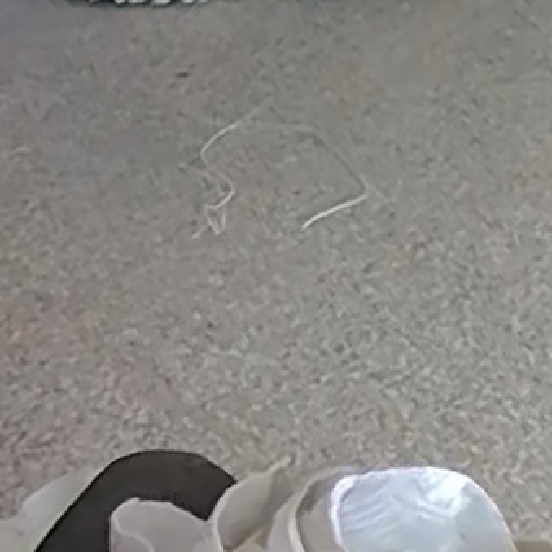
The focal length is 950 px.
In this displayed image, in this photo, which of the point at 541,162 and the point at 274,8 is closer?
the point at 541,162

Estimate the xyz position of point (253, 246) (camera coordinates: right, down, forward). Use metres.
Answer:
(-0.031, -0.040, 1.283)

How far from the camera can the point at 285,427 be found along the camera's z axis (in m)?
1.08

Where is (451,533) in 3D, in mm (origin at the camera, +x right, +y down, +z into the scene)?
(106, 154, 587)

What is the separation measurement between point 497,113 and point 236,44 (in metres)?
0.44

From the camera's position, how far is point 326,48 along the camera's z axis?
1584 mm

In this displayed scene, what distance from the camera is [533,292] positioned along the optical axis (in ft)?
4.06

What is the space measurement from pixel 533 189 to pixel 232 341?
510 mm

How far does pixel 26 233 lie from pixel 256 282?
32.5 centimetres

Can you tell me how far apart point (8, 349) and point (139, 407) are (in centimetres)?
18.7

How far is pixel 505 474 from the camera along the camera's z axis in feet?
3.45

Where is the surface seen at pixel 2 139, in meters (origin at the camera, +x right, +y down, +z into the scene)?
(-0.413, -0.207, 1.407)

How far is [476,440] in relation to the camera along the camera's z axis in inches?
42.81

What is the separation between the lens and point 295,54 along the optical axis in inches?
61.92

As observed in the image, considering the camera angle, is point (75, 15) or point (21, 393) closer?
point (21, 393)

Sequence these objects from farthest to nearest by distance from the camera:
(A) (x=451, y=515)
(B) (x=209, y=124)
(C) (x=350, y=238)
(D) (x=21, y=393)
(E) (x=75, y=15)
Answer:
(E) (x=75, y=15) > (B) (x=209, y=124) > (C) (x=350, y=238) > (D) (x=21, y=393) > (A) (x=451, y=515)

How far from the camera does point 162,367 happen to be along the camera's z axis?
114.1cm

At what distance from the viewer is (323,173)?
1.38 m

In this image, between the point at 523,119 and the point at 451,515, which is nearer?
the point at 451,515

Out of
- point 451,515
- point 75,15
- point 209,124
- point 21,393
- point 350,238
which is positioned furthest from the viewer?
point 75,15

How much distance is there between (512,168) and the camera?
54.91 inches

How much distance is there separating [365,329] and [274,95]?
1.602 ft

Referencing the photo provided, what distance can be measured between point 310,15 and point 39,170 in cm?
58.4
